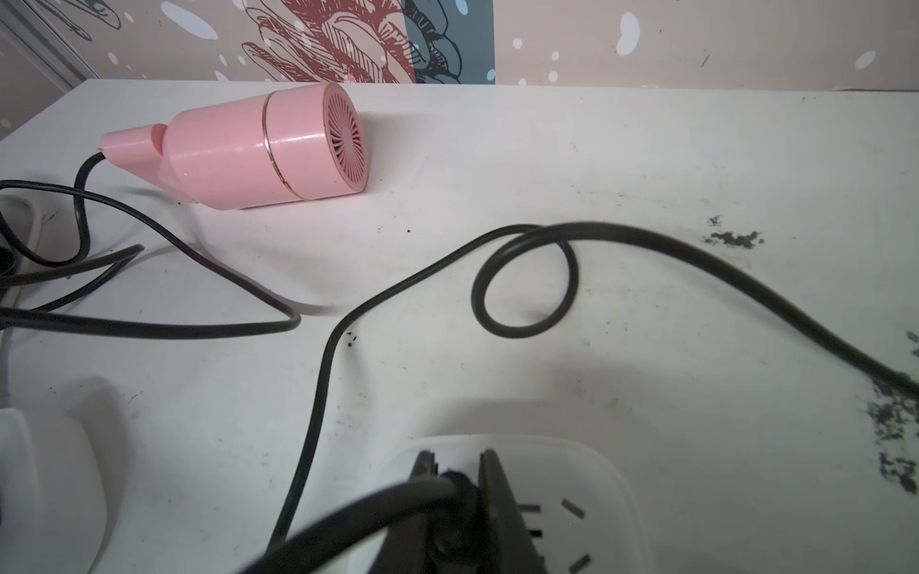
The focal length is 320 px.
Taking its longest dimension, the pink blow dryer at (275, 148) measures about 16.2 centimetres.
